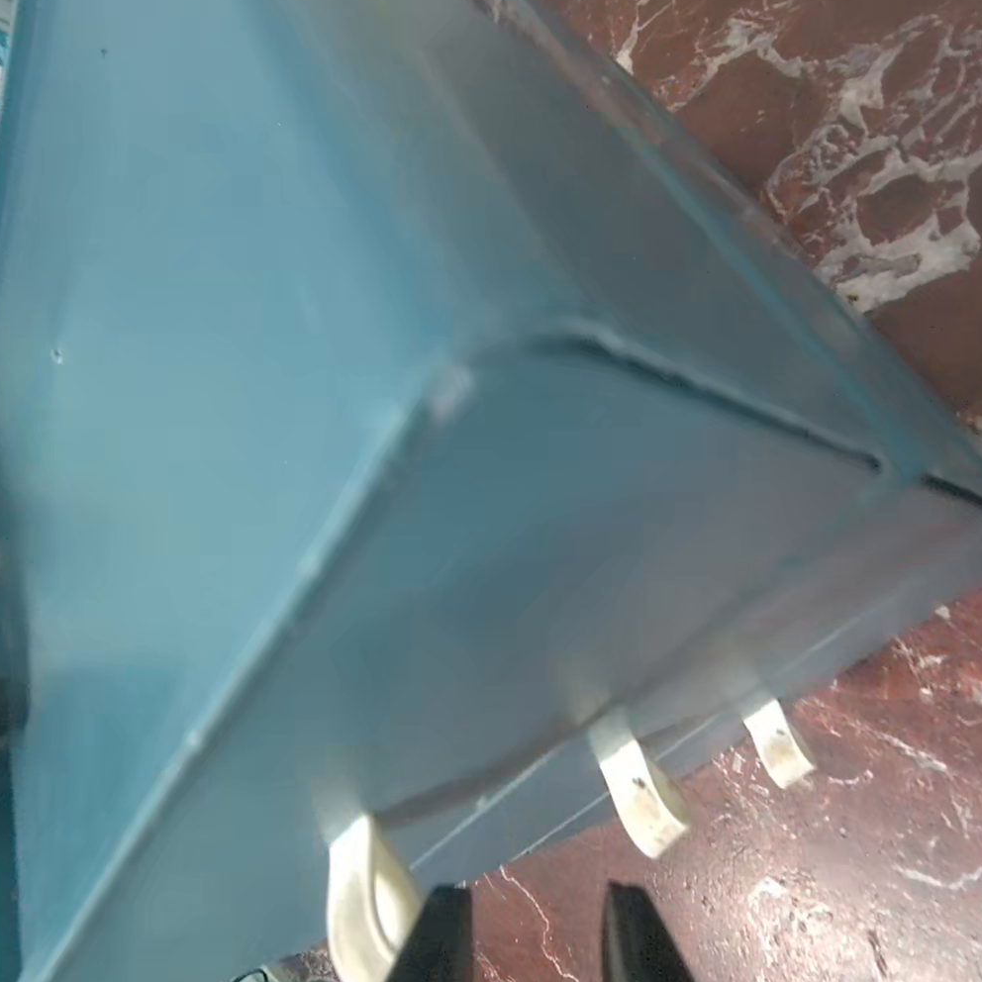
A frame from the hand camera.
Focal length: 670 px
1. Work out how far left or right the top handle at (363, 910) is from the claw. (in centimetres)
Left: 2.7 cm
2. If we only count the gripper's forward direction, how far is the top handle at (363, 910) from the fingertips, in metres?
Around 0.006 m
